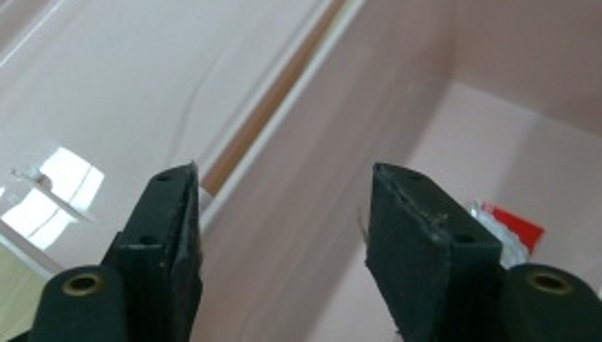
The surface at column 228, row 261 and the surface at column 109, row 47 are 129mm apart.
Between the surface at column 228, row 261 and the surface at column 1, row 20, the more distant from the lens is the surface at column 1, row 20.
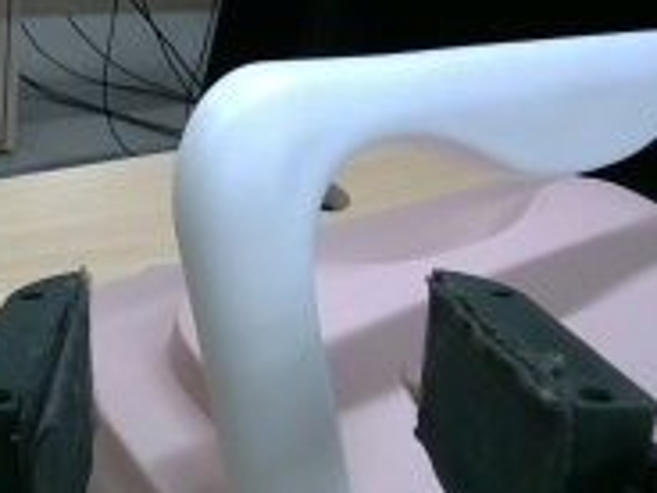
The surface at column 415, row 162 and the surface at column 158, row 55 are 1568mm apart.
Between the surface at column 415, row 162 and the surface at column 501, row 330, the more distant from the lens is the surface at column 415, row 162.
